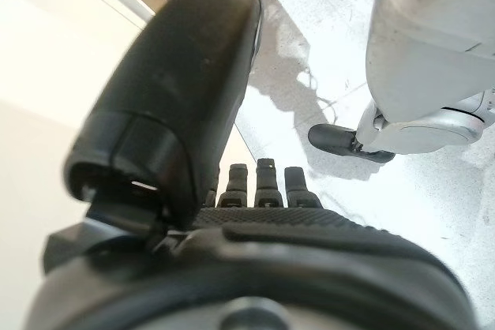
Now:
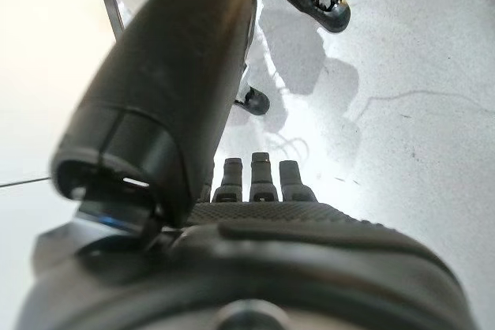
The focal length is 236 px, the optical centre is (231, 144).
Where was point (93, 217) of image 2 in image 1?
on the gripper
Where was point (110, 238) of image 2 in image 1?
on the gripper
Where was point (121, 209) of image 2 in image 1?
on the gripper
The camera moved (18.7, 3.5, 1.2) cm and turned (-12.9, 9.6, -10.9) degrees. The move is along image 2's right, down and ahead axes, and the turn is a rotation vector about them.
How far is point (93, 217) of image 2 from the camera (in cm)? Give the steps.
Match in image 1: it moves with the camera, so can't triangulate
Depth ≈ 5.2 cm
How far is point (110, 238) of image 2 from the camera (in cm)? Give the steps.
Match in image 1: it moves with the camera, so can't triangulate
Depth ≈ 5.2 cm
